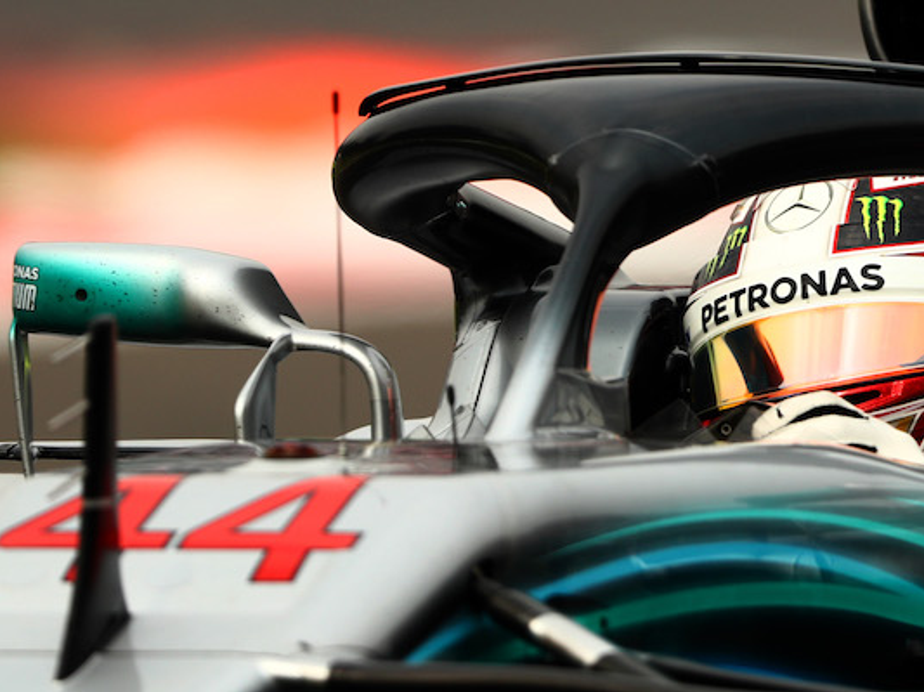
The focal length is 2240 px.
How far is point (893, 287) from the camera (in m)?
1.763
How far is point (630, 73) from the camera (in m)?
1.518
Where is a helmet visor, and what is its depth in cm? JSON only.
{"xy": [858, 344], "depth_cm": 174.7}
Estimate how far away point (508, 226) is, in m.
1.858
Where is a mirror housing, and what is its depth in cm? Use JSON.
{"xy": [175, 319], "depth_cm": 151.8}
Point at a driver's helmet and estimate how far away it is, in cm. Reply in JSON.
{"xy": [907, 311], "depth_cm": 175.7}
